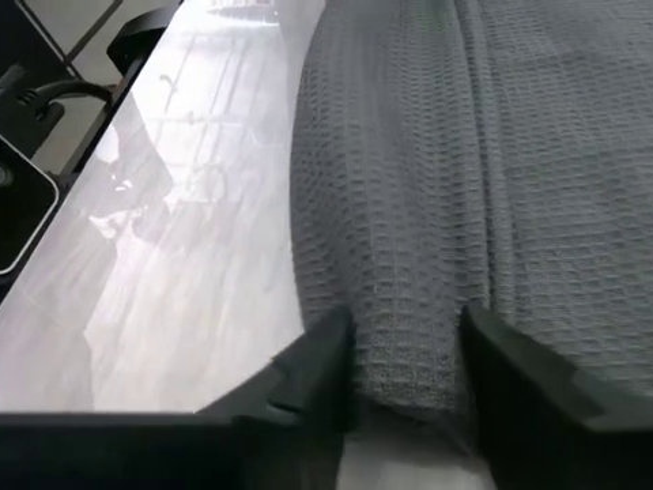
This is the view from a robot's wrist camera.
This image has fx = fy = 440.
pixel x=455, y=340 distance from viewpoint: 9.6 cm
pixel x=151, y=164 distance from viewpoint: 17.8 cm
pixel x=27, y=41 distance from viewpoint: 195.3 cm
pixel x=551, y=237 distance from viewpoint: 11.2 cm
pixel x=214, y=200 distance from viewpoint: 15.8 cm
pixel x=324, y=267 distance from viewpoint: 11.6 cm
